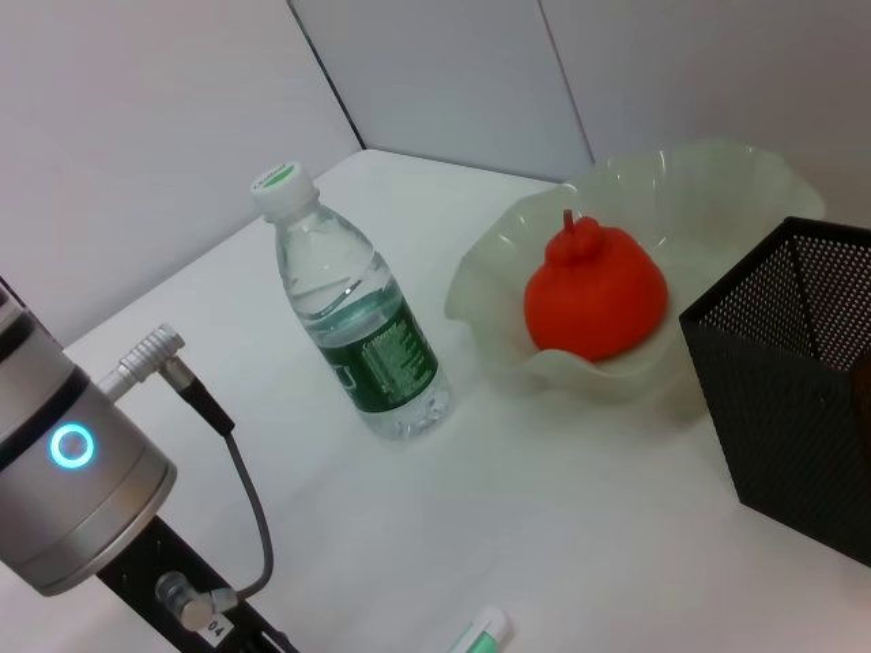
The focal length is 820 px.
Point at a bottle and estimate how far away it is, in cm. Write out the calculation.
Position in the image: (355, 327)
Endpoints: (269, 170), (425, 430)
Span in pixels = √((425 − 269)² + (430 − 170)²) = 303 px
True span ≈ 17.6 cm
Depth = focal length × true span ÷ span in pixels = 820 × 17.6 ÷ 303 = 47.6 cm
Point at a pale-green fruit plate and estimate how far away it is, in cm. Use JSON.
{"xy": [762, 185], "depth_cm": 47.8}
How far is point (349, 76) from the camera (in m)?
0.881
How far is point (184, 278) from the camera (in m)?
0.865
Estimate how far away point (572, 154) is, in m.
0.654
